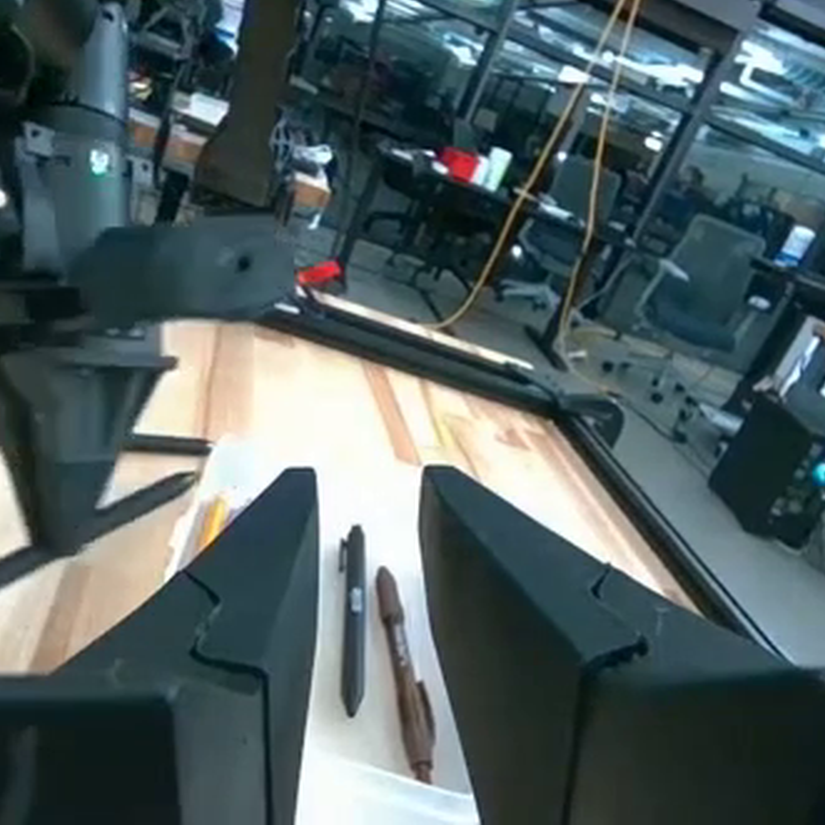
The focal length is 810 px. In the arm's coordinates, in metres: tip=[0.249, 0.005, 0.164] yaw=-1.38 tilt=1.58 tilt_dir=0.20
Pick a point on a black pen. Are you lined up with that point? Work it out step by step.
Black pen: pixel (350, 562)
Where the gripper would land if lowered vertically: below the picture
Gap right in the picture ≈ 0.069 m
Gap up in the picture ≈ 0.282 m
Picture right, in the arm's axes = (cos(yaw), sin(yaw)) = (cos(-1.38), sin(-1.38)) = (0.190, -0.982)
Picture up, in the arm's axes = (-sin(yaw), cos(yaw)) = (0.982, 0.190)
Move = gap right * picture right + gap up * picture up = 0.069 * (0.190, -0.982) + 0.282 * (0.982, 0.190) = (0.290, -0.014) m
Target = tip + move = (0.249, 0.005) + (0.290, -0.014) = (0.539, -0.009) m
Length of the move = sqrt(0.290^2 + (-0.014)^2) = 0.290 m
Lined up (within 0.02 m)? 0.290 >= 0.02, so no
